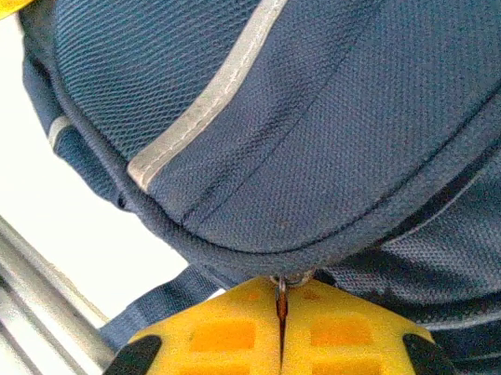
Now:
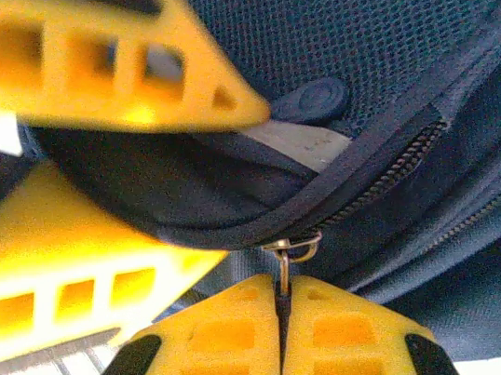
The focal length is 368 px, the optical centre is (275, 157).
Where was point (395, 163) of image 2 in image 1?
moved
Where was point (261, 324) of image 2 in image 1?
on the gripper
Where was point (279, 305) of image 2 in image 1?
on the gripper
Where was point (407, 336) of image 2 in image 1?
on the gripper
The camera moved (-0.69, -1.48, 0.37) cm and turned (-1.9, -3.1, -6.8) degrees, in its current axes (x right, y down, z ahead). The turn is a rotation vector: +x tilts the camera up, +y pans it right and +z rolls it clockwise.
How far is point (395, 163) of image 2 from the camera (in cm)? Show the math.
Same point in image 1: it moved, so can't triangulate
Depth by eye ≈ 7.3 cm
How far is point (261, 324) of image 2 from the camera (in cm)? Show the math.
Same point in image 1: it moves with the camera, so can't triangulate
Depth by eye ≈ 6.7 cm
